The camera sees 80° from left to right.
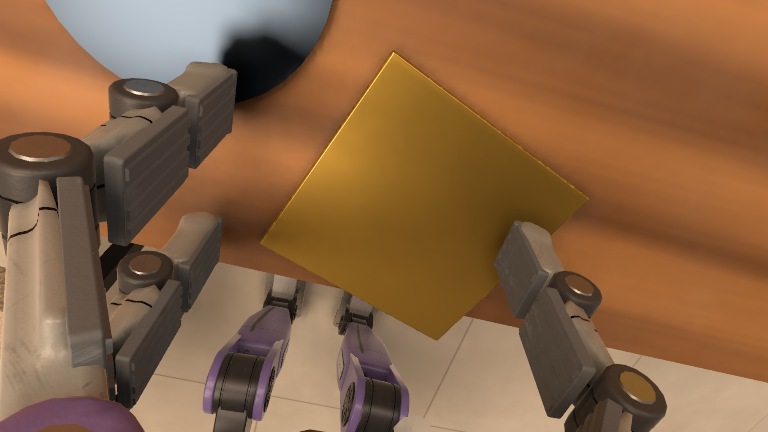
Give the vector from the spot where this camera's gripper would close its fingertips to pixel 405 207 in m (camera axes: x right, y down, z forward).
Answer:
(0.013, -0.007, 0.018)

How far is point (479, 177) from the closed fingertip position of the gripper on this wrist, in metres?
0.045

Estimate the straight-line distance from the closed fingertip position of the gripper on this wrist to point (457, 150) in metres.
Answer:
0.041

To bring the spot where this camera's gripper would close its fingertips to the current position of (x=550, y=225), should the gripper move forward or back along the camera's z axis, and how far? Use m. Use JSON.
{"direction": "forward", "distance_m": 0.021}

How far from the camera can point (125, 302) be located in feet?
0.412

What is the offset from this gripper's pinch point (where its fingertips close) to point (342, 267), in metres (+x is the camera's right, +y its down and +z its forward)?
(-0.012, 0.017, 0.033)

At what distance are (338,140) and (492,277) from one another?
8.4 cm

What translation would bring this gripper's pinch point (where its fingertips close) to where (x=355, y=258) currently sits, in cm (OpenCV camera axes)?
(-0.6, 1.3, 3.0)

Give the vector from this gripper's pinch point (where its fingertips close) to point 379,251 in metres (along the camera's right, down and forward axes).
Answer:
(0.003, 0.010, 0.028)

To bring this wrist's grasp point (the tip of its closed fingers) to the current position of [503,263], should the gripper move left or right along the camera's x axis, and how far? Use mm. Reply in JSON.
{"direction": "right", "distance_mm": 48}

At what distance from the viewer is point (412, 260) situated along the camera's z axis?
0.605 feet

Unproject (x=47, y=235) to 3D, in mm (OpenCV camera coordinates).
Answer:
(-46, 3, 63)

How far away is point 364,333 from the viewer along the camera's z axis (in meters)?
1.007

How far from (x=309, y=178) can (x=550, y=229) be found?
0.093 m

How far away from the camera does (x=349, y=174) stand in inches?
6.52

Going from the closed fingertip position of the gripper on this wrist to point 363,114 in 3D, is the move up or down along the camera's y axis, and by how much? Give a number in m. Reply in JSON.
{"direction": "up", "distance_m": 0.038}

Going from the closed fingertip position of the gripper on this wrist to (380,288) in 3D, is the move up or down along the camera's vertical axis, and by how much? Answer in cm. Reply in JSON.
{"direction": "down", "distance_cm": 2.6}

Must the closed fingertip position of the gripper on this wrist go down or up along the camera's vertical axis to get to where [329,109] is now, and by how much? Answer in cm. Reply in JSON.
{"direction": "up", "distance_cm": 4.0}

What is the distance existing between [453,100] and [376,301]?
9.0cm

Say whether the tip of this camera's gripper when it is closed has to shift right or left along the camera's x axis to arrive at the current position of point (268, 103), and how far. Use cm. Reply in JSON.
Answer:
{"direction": "left", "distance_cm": 3.4}
